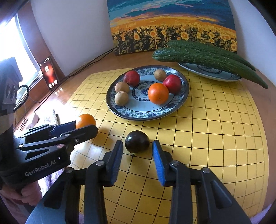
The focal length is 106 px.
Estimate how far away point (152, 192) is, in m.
0.095
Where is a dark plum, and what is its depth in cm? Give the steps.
Location: (137, 141)
Edge pixels: (125, 148), (148, 136)
Size in the image = sqrt((148 - 125)**2 + (148 - 136)**2) = 26 px
Physical size ~ 2.9 cm
Depth = focal length * physical size / size in the image = 106 * 2.9 / 26 = 11.8 cm
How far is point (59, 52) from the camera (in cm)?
33.5
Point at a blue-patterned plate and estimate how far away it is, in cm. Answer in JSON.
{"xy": [179, 105], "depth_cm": 13.9}
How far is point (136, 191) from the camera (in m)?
0.099
